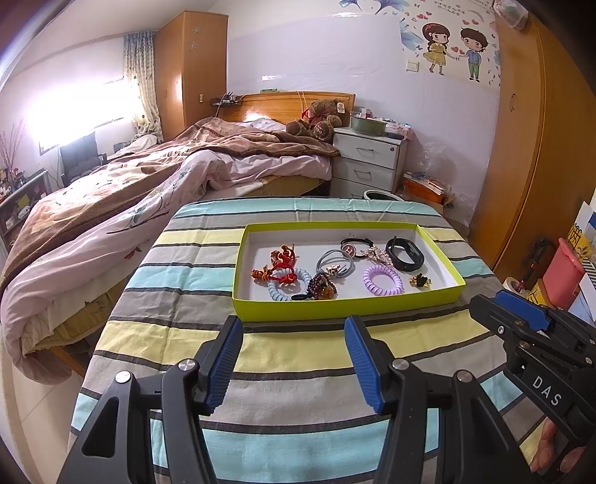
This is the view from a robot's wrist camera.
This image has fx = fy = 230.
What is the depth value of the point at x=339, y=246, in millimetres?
Maybe 342 mm.
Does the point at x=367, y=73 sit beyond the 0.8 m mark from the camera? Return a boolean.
True
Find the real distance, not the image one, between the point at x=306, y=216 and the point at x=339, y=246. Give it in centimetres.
Somewhere around 10.7 cm.
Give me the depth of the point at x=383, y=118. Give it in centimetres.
About 134.5 cm from the camera.
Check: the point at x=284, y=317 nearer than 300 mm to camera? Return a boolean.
True
